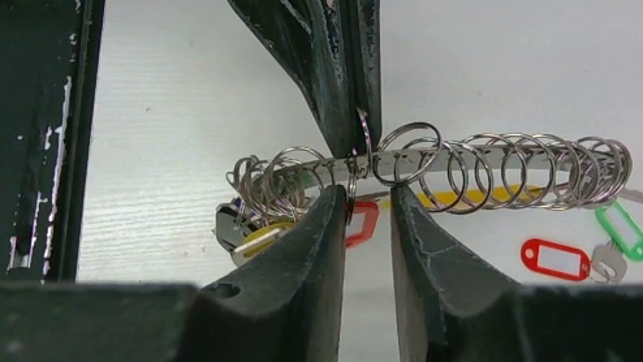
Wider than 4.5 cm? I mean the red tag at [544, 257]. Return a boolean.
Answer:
false
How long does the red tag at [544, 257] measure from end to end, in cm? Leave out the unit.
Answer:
4.9
